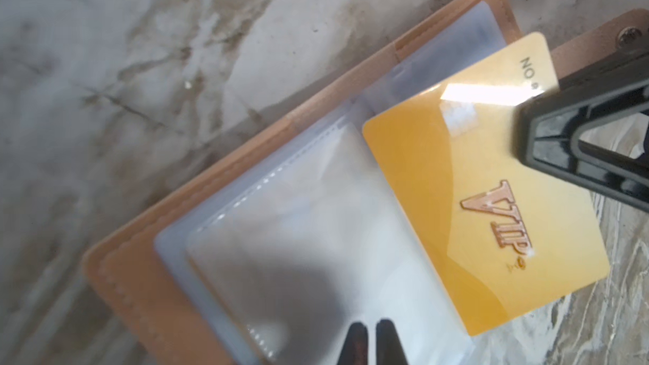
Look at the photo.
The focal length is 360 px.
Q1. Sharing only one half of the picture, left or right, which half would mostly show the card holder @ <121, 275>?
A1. left

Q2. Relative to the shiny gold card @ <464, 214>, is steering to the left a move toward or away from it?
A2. away from

